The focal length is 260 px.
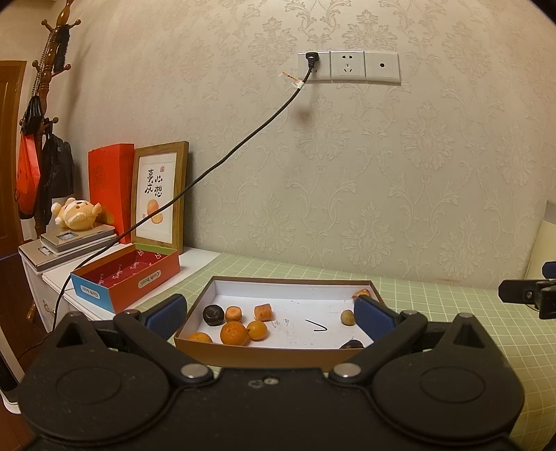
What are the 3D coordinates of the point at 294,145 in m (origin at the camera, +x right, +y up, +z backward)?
(0.055, 0.232, -0.644)

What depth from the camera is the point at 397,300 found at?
1.664 feet

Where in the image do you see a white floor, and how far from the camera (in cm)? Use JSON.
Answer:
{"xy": [295, 305], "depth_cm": 50.4}

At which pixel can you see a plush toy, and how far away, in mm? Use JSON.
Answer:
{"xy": [76, 215], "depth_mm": 736}

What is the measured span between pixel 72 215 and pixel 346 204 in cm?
92.1

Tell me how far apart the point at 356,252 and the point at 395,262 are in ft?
0.354

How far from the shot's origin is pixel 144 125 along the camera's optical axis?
81.7 centimetres

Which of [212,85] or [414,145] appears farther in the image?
[212,85]

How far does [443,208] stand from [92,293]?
832mm

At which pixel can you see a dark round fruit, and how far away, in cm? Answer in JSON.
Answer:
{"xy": [213, 315], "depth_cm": 43.0}

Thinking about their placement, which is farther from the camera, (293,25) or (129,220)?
(129,220)

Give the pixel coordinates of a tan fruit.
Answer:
(347, 317)

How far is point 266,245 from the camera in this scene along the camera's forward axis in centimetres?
74.7

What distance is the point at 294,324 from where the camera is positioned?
0.442m

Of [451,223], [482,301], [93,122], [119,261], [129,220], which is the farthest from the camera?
[93,122]

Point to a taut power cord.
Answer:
(221, 161)

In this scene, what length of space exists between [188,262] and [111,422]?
0.710 meters

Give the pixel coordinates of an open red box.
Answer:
[128, 278]

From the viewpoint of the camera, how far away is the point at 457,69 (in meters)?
0.422

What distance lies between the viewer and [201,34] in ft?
2.106

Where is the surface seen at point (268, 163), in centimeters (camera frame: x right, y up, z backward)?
(-1.3, 19.5, -68.4)

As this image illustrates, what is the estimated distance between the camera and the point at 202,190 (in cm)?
78.6

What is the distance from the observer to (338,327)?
0.430 m
